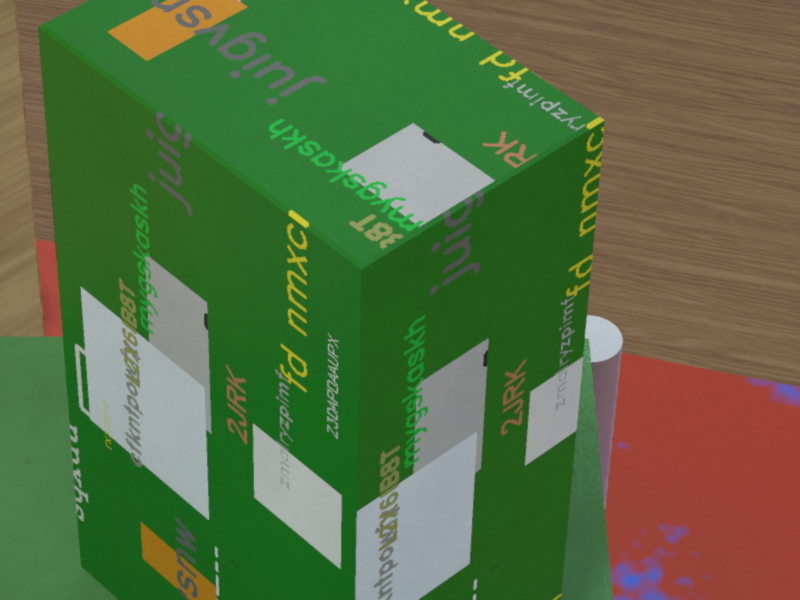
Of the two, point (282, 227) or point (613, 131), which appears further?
point (613, 131)

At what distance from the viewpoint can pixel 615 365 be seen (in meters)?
0.765

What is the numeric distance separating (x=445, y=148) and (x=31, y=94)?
1792 millimetres

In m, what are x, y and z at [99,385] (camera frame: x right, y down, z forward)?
(-0.067, 0.019, 0.648)

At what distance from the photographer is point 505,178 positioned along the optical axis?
1.833 ft

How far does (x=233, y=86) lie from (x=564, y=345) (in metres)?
0.091

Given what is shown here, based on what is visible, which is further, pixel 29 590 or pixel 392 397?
pixel 29 590

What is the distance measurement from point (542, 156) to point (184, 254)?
78 mm

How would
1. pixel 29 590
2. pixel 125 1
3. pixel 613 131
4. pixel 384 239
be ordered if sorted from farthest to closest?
pixel 613 131, pixel 29 590, pixel 125 1, pixel 384 239

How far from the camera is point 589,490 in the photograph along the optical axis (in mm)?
726

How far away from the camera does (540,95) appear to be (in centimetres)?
57.7

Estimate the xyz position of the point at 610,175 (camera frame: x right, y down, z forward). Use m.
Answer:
(0.164, -0.097, 2.269)

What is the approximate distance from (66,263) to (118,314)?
0.018 metres

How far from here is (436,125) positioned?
0.569 m

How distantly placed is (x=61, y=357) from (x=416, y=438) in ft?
0.635

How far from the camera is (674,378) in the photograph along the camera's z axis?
110.3 centimetres

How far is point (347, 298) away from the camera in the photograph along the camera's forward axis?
54.8 cm

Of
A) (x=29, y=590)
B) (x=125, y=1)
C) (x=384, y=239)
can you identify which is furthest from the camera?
(x=29, y=590)

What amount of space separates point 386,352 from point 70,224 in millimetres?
94

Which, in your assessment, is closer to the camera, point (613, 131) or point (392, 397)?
point (392, 397)

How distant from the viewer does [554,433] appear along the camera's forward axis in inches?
24.67

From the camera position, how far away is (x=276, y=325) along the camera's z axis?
1.883 ft

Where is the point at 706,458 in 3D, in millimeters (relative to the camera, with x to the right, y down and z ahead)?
(113, 58, 1072)
